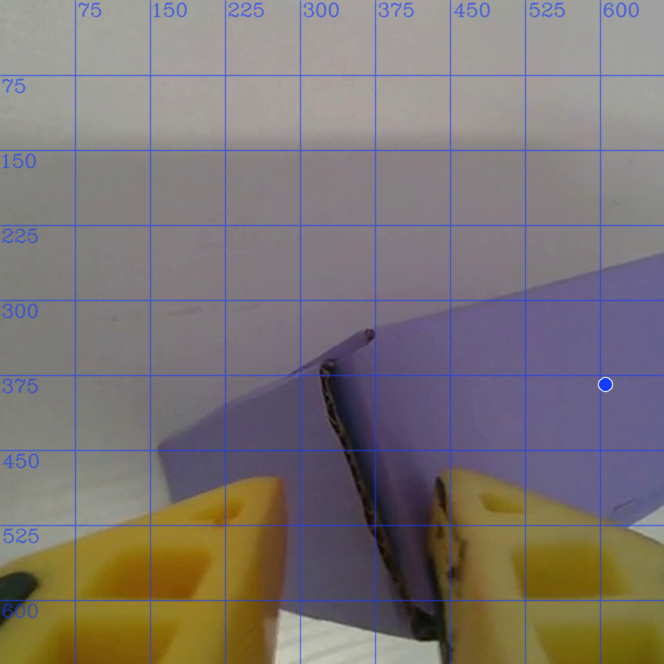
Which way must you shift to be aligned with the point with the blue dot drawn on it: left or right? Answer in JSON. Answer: {"estimate": "right"}
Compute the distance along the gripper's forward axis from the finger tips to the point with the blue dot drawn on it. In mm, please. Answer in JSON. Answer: {"estimate_mm": 32}
